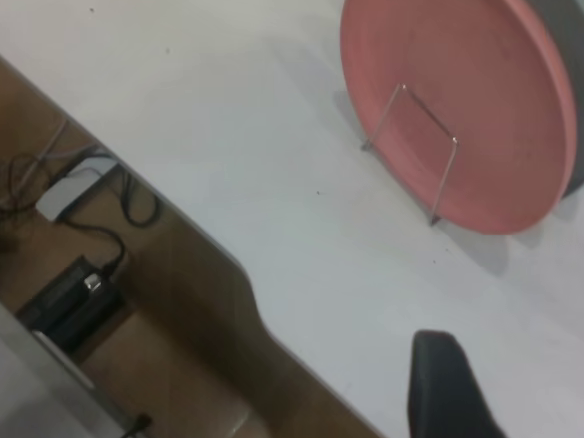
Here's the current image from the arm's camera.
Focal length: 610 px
> What's nearer the camera in this picture, pixel <44, 60> or pixel <162, 409>?
pixel <44, 60>
> Checking: how far is pixel <138, 158> from my camera right now? Measure in cm.
approx. 49.5 centimeters
> ok so pixel <280, 113> and pixel <17, 131>, which one is further away from the camera in this shot
pixel <17, 131>
> What's the camera depth reading for pixel <80, 15>? Measure in cm.
approx. 55.4 centimeters
